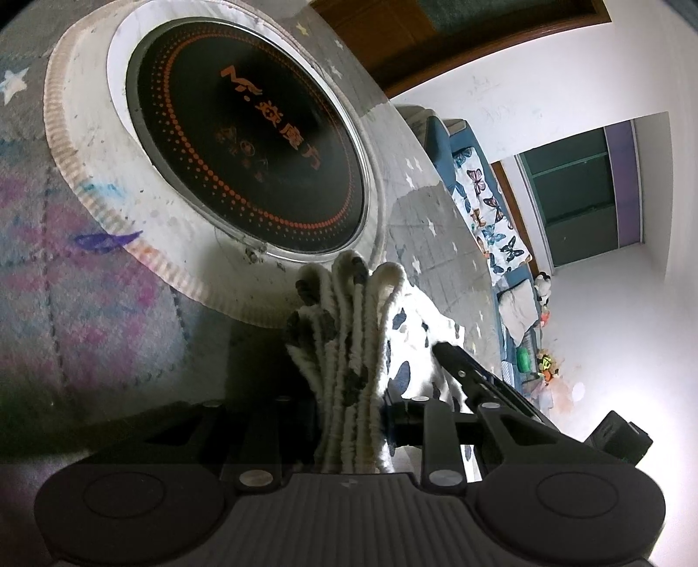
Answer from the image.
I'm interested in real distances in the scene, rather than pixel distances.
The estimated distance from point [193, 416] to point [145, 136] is 5.2 inches.
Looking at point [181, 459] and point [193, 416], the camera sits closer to point [181, 459].
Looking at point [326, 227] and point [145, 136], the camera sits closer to point [145, 136].
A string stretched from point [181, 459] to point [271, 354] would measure 3.7 inches.
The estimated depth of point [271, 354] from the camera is 6.1 inches.
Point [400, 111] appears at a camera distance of 73.6 inches.
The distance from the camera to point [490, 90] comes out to 63.3 inches.
